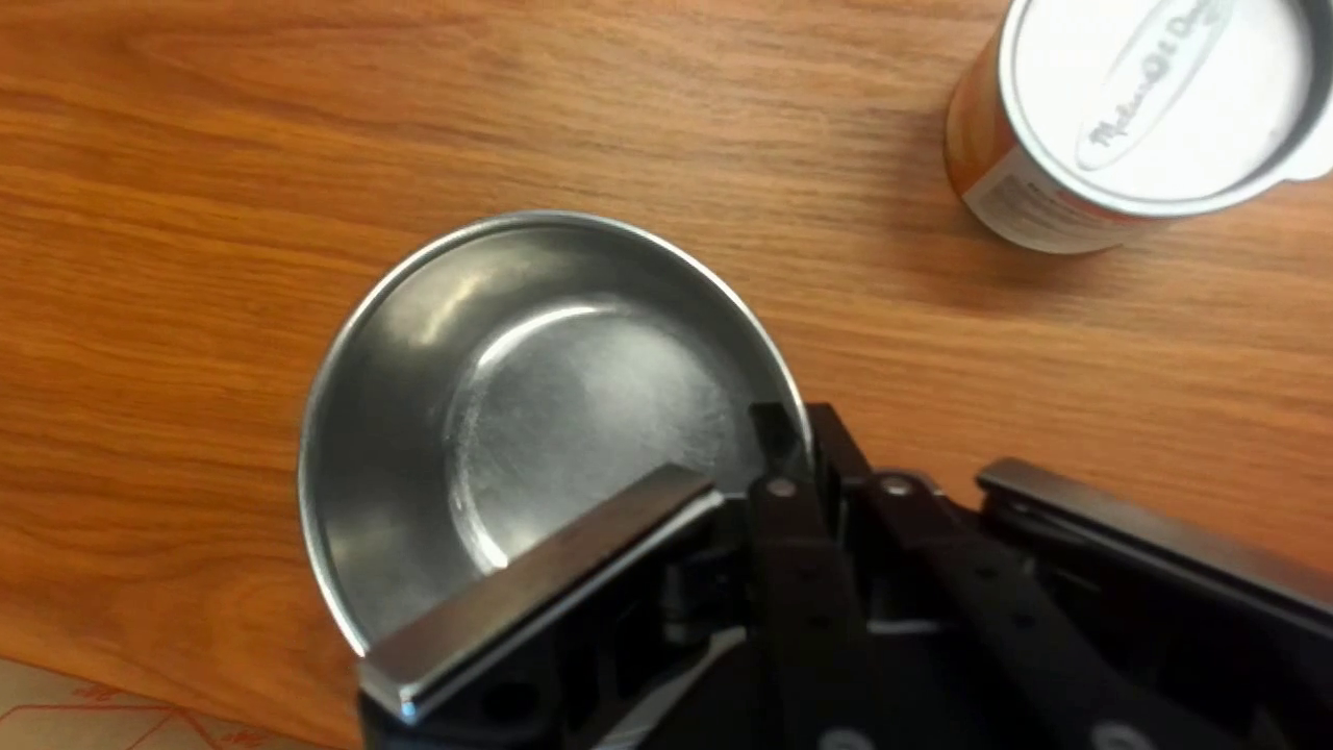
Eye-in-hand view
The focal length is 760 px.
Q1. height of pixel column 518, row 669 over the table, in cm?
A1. Pixel column 518, row 669 is 15.7 centimeters above the table.

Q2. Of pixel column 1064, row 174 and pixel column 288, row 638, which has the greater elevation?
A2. The one that's higher is pixel column 1064, row 174.

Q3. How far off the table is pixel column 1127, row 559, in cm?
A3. Measured up from the table, pixel column 1127, row 559 is at 12.7 centimeters.

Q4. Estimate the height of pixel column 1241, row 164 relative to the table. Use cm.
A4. Pixel column 1241, row 164 is 5.6 centimeters above the table.

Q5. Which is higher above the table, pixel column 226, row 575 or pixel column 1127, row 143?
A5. Of pixel column 226, row 575 and pixel column 1127, row 143, pixel column 1127, row 143 is higher.

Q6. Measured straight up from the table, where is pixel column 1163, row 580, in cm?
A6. Pixel column 1163, row 580 is 13.0 centimeters above the table.

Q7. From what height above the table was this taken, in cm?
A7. The lens's height over the table is 24.1 centimeters.

